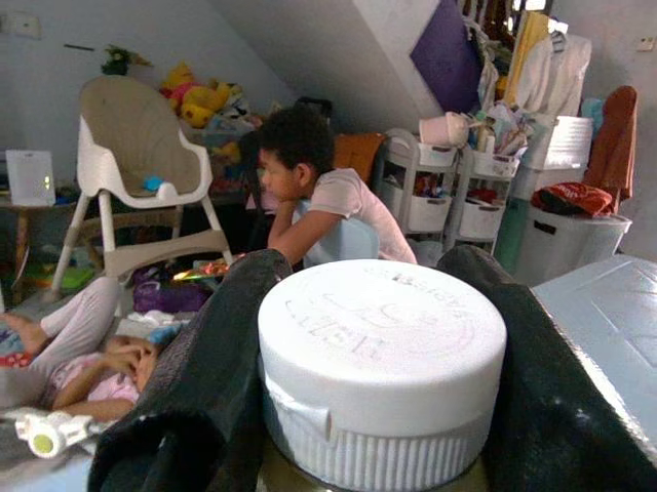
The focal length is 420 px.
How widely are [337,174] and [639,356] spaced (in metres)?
0.755

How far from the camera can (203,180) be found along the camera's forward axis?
4.589 feet

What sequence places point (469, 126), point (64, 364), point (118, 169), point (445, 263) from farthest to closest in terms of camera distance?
point (469, 126) > point (118, 169) > point (64, 364) > point (445, 263)

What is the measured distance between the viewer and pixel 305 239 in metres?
0.930

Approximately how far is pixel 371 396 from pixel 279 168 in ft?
3.151

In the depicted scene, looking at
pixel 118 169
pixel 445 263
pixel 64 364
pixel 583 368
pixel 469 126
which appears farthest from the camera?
pixel 469 126

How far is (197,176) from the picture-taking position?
140.6 centimetres

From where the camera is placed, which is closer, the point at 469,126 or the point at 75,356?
the point at 75,356

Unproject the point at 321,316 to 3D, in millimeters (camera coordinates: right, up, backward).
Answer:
(-1, -11, -63)

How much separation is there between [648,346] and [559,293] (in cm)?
10.0

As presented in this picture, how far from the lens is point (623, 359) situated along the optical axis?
1.144 ft

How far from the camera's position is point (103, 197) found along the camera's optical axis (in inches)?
47.57

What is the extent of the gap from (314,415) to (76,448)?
1.021m

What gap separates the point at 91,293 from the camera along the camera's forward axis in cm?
96.7

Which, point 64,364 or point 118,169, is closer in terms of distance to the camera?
point 64,364

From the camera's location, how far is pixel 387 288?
70mm

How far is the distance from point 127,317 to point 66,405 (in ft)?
0.845

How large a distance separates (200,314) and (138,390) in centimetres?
89.4

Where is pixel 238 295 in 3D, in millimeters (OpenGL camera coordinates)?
(-15, -9, -69)

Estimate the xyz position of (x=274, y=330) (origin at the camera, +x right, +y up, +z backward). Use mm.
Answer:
(-8, -13, -60)

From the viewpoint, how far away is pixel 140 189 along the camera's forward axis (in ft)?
4.363

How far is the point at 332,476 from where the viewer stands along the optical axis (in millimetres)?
58

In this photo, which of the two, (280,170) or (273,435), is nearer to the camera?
(273,435)
